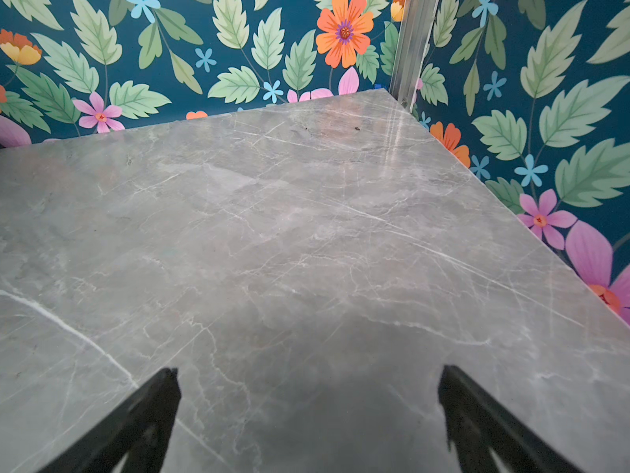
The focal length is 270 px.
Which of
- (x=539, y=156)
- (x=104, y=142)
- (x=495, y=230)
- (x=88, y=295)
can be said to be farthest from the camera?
(x=104, y=142)

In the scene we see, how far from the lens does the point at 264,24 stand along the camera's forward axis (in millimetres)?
345

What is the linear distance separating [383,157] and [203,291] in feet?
0.77

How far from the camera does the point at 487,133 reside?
1.062 feet

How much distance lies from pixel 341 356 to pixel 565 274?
0.19 meters

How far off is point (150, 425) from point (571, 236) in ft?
1.14

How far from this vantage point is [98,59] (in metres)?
0.32

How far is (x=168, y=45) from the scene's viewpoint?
33.3 cm

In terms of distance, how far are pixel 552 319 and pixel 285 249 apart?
19.7 centimetres

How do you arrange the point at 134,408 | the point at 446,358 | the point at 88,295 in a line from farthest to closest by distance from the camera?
the point at 88,295 → the point at 446,358 → the point at 134,408

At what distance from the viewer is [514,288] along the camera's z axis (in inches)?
8.00

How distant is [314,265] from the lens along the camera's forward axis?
0.22 meters

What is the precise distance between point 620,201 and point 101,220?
46.0 centimetres

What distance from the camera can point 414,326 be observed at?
186mm

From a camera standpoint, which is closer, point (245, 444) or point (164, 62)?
point (245, 444)

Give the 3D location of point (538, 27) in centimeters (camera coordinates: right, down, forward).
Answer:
(21.6, -19.1, 25.6)

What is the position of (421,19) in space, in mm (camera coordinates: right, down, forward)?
(150, -289, 370)

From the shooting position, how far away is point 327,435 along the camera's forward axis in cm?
14.9

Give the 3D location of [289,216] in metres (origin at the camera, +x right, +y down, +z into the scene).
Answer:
(-0.023, -0.018, 0.251)

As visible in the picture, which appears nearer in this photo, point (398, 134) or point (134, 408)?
point (134, 408)

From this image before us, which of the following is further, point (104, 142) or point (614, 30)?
point (104, 142)

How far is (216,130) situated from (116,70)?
0.15 meters

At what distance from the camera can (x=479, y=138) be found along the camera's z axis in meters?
0.33
